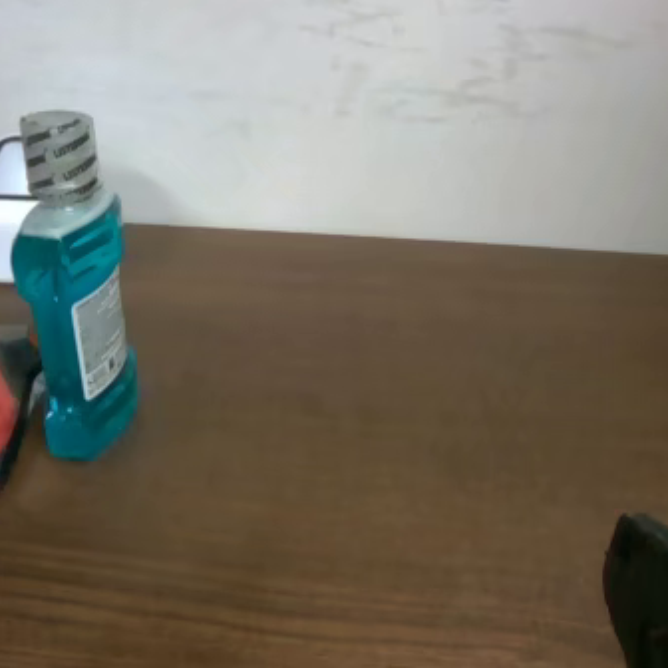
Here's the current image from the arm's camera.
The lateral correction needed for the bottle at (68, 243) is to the left.
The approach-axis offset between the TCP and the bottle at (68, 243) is 200 mm.
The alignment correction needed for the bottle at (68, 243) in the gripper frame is 100 mm to the left and 22 mm down.
